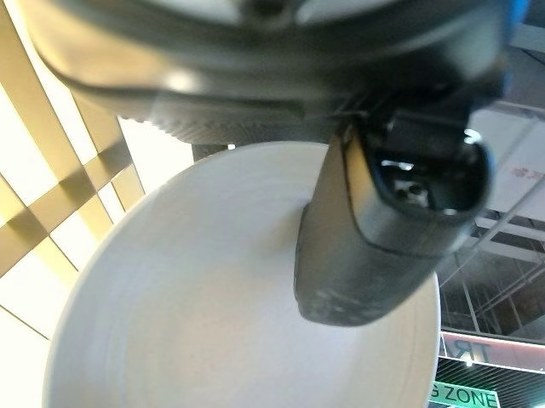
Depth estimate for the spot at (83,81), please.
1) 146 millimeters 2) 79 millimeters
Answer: 2)
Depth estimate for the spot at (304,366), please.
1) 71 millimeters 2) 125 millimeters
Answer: 2)
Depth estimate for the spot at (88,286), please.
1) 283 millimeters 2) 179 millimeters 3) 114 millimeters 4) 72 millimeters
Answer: 4)
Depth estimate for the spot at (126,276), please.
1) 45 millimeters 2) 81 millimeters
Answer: 2)
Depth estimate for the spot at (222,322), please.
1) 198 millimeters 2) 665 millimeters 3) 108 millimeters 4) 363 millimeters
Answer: 3)
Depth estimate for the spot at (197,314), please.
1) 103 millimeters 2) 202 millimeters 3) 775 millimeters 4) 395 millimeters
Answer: 1)
